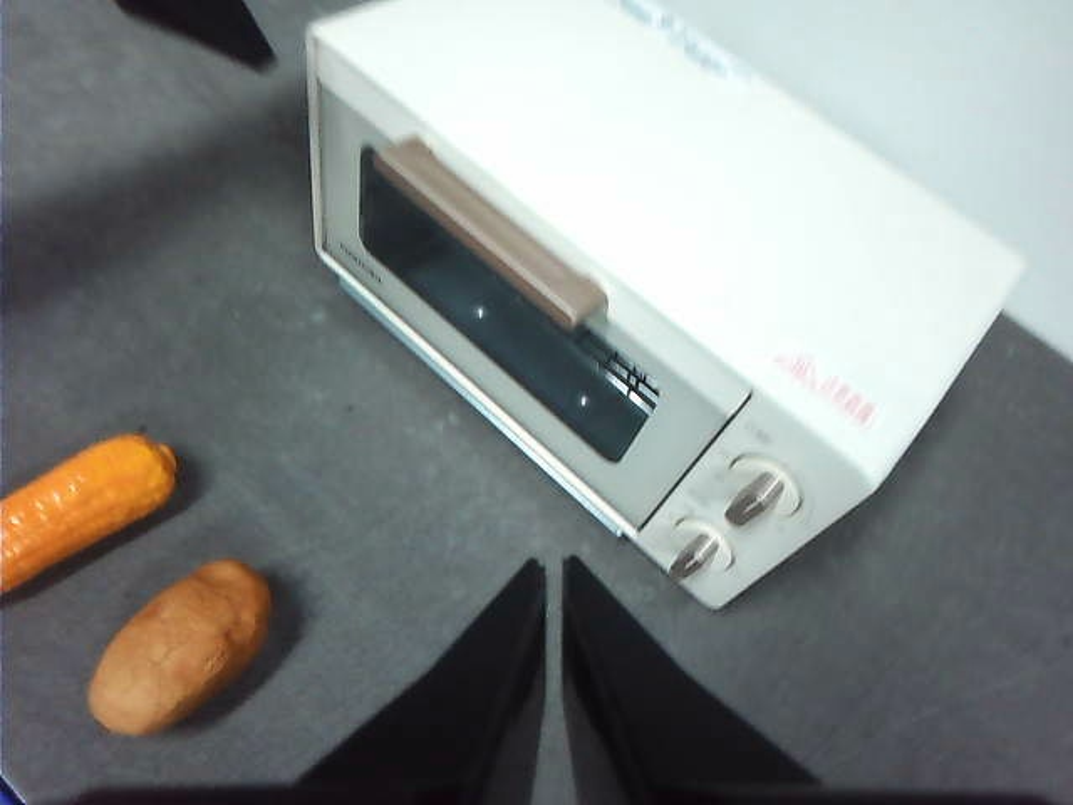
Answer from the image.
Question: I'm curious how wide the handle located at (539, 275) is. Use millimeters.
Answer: Around 24 mm

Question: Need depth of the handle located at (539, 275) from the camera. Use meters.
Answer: Around 0.35 m

